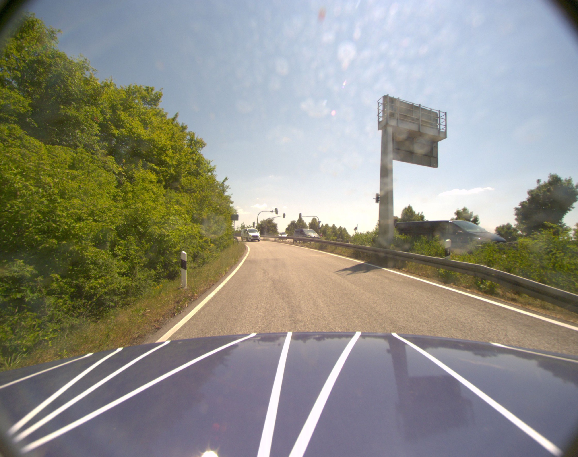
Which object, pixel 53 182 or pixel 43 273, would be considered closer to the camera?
pixel 53 182

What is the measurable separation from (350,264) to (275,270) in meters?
3.52

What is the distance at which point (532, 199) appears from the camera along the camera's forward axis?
72.9 feet

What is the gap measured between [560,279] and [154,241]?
9.86 meters

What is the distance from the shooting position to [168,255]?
6618mm

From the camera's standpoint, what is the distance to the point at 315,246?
17228 millimetres

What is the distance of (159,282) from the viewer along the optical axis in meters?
6.62

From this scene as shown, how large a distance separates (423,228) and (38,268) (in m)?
14.5

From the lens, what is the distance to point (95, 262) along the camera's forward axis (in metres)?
3.98

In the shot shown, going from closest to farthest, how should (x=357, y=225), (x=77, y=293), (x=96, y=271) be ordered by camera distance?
1. (x=77, y=293)
2. (x=96, y=271)
3. (x=357, y=225)

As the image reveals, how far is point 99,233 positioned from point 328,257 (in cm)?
1017

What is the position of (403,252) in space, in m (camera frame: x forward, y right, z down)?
(9.15, 5.12, 0.98)

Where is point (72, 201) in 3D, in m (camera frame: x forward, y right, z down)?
(3.96, -4.25, -0.57)

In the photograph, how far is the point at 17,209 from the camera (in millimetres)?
3212

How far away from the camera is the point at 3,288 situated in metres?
2.65

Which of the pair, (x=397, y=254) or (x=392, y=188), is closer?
(x=397, y=254)

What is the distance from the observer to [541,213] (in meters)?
22.2

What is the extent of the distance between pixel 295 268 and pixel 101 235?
6.62 metres

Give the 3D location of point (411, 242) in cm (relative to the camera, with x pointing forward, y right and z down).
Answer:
(899, 540, 54)

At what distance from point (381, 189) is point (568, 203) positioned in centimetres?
2595

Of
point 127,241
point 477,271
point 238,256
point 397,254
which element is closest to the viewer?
point 127,241

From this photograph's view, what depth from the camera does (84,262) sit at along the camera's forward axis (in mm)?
3658

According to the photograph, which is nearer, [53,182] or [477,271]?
[53,182]
